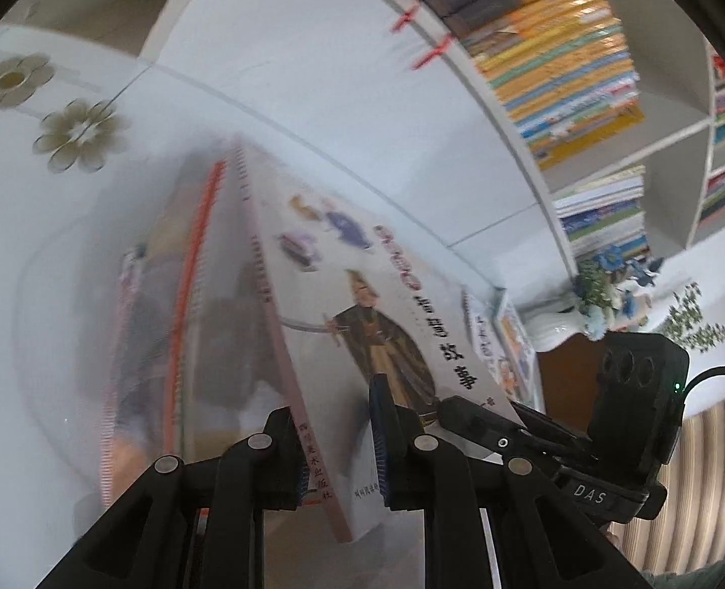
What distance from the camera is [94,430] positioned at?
0.085m

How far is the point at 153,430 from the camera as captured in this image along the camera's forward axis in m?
0.104

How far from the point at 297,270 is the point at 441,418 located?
0.105m

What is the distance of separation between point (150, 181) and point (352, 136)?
0.207m

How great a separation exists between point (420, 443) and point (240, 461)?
4.8 cm

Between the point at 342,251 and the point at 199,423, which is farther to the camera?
the point at 342,251

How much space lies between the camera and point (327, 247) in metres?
0.179

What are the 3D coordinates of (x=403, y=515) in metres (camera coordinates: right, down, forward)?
(0.034, 0.169, 0.193)

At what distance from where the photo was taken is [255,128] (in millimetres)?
246

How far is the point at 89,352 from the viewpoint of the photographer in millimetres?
98

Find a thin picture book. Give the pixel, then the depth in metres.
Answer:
(346, 296), 0.164 metres

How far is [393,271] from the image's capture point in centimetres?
22.3

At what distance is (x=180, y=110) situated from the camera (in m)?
0.187

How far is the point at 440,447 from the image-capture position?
7.5cm

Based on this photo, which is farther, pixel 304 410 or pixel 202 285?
pixel 202 285

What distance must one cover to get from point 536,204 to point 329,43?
0.357 m

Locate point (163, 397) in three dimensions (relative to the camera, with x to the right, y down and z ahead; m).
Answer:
(-0.090, 0.046, 0.114)

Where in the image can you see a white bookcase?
(672, 115)

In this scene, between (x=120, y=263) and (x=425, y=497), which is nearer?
(x=425, y=497)
